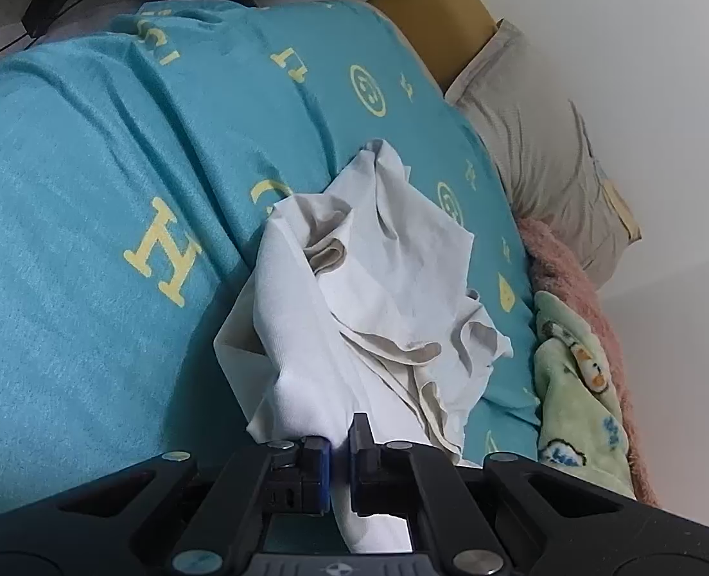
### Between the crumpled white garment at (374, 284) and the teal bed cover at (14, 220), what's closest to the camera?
The teal bed cover.

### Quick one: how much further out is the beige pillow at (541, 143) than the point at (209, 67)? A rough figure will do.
65 cm.

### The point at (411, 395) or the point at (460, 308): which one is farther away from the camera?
The point at (460, 308).

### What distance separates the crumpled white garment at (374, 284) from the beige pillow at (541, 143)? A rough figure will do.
81 cm.

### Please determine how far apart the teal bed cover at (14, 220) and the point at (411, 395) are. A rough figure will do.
27 cm.

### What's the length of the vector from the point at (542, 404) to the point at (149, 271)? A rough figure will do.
68 cm.

